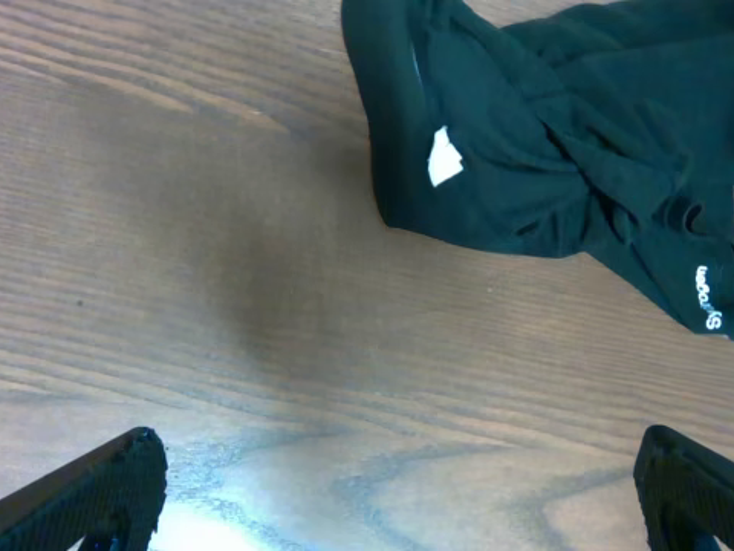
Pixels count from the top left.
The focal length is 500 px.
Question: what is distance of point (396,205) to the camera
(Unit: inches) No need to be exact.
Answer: About 13 in

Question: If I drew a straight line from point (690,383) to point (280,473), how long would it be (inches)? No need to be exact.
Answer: About 11 in

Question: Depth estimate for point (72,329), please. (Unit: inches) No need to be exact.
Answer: About 11 in

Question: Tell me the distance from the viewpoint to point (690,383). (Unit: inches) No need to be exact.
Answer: About 13 in

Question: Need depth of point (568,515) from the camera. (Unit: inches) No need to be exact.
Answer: About 12 in

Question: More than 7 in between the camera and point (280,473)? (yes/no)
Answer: Yes

